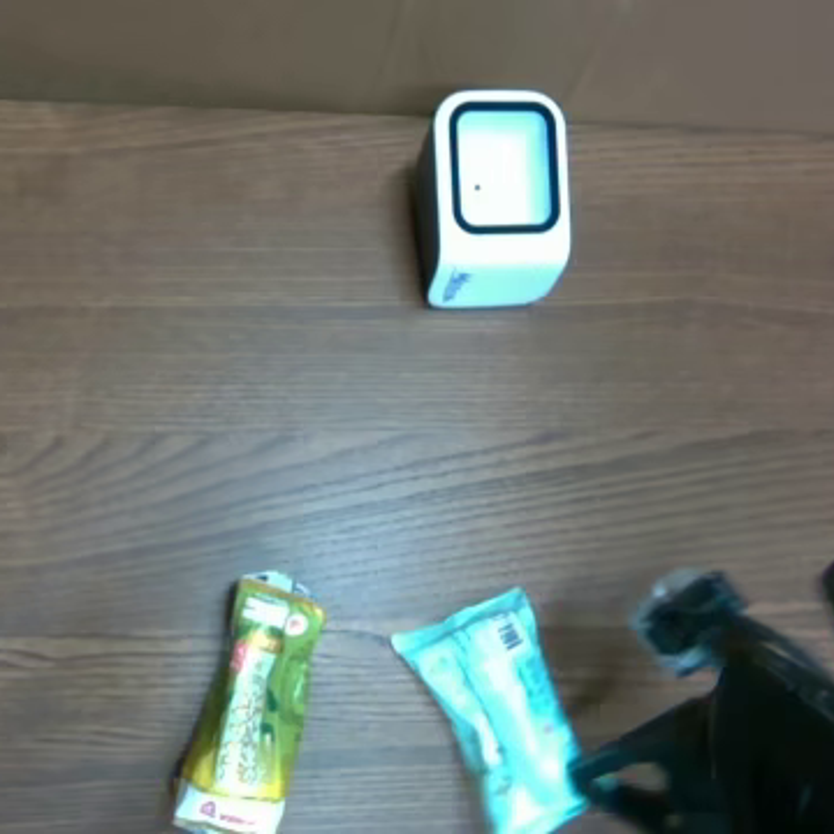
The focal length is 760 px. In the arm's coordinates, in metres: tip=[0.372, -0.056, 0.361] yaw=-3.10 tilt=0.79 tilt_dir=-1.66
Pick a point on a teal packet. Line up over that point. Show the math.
Teal packet: pixel (471, 656)
Where the gripper would land: (221, 676)
Gap right in the image ~ 0.146 m
Gap up in the image ~ 0.012 m
Image right, in the arm's axes = (cos(yaw), sin(yaw)) = (cos(-3.10), sin(-3.10)) = (-0.999, -0.042)
Image up, in the arm's axes = (-sin(yaw), cos(yaw)) = (0.042, -0.999)
Move = gap right * image right + gap up * image up = 0.146 * (-0.999, -0.042) + 0.012 * (0.042, -0.999) = (-0.145, -0.018) m
Goal = tip + move = (0.372, -0.056) + (-0.145, -0.018) = (0.227, -0.074) m
Distance to move = sqrt((-0.145)**2 + (-0.018)**2) = 0.146 m
Lined up already (within 0.02 m)? 0.146 >= 0.02, so no
